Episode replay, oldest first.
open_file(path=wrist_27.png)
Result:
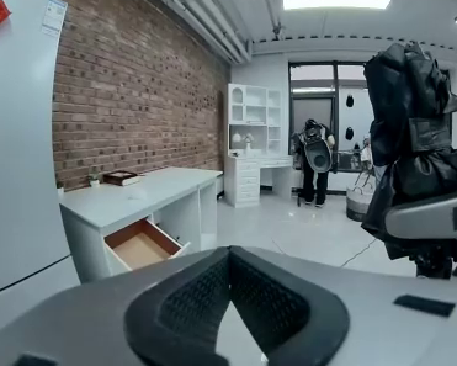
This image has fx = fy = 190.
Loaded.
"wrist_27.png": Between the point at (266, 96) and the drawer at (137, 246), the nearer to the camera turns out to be the drawer at (137, 246).
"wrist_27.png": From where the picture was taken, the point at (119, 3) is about 91.8 cm away.
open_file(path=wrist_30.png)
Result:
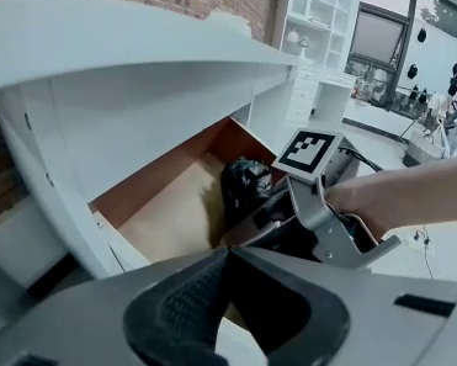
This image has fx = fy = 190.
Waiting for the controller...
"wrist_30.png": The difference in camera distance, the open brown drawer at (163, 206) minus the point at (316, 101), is -224.8 cm.
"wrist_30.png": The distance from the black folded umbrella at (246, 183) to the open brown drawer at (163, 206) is 13.4 cm.
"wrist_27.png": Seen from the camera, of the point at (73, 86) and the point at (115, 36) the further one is the point at (115, 36).
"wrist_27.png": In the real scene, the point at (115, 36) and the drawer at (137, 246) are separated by 148.0 cm, point to point.
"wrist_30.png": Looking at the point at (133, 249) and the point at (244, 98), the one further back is the point at (244, 98).
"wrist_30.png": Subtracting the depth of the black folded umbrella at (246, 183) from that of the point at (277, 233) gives -10.0 cm.
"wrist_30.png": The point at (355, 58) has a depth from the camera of 216.1 cm.
